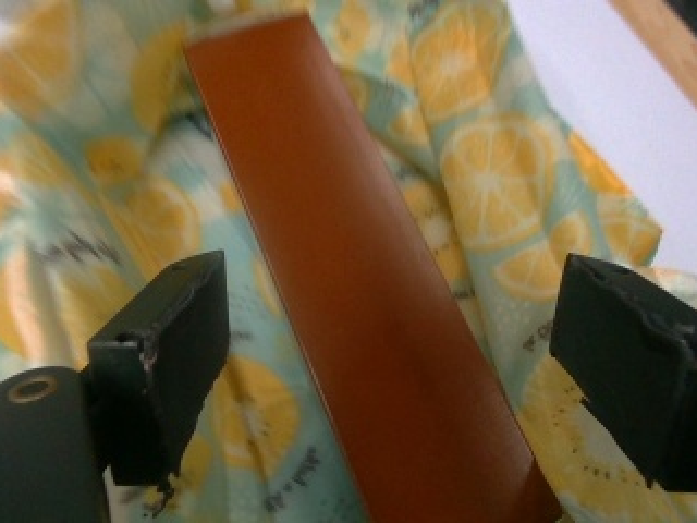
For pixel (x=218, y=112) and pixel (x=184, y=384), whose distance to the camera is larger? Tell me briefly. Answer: Farther: pixel (x=218, y=112)
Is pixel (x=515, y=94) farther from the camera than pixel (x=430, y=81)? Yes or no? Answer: no
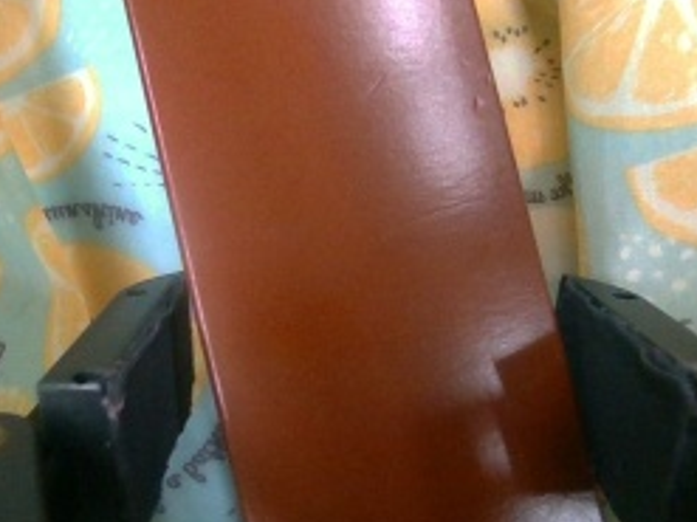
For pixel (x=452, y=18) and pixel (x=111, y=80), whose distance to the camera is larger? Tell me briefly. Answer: Farther: pixel (x=111, y=80)
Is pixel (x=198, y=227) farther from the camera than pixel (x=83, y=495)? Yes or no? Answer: yes
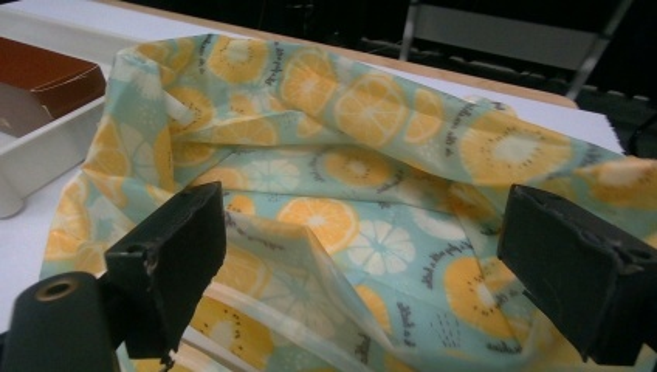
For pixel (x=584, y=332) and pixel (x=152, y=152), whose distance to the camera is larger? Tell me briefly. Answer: Farther: pixel (x=152, y=152)
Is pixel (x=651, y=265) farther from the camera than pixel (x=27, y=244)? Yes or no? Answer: no
